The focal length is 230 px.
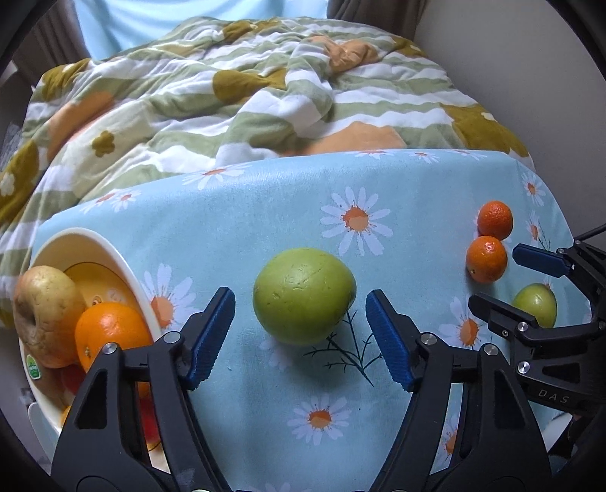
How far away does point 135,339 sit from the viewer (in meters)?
0.09

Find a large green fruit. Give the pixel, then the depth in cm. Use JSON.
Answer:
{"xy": [304, 295], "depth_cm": 9.7}

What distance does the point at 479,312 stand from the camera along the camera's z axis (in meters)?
0.11

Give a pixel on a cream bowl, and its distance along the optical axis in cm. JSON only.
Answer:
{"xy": [125, 265], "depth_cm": 10.6}

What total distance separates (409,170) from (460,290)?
111 mm

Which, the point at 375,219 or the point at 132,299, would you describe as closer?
the point at 132,299

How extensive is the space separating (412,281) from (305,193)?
0.10 m

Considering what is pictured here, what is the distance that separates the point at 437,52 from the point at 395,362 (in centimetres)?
121.0

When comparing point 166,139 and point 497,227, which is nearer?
point 497,227

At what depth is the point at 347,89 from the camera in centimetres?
51.8

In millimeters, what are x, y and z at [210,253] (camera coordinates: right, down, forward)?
(-62, 15, 149)

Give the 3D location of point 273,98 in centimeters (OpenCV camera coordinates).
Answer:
(-4.9, -23.4, 36.1)

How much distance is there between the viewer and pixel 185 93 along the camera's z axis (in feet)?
1.36

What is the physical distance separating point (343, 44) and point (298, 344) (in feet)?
2.70

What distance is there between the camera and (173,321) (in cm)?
13.0

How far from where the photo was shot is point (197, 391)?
114 mm

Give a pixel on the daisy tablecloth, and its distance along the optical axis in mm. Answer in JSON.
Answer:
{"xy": [265, 212], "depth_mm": 162}

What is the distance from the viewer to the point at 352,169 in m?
0.18

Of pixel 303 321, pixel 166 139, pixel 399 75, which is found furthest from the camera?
pixel 399 75

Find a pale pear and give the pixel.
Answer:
[47, 314]

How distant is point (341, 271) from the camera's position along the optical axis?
0.11 m
